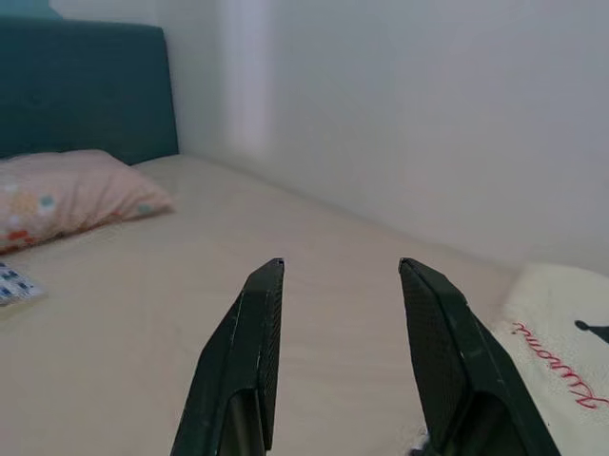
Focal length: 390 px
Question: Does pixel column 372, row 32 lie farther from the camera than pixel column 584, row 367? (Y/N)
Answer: Y

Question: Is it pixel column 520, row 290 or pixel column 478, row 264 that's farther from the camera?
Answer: pixel column 478, row 264

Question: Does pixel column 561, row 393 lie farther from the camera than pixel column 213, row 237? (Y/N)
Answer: N

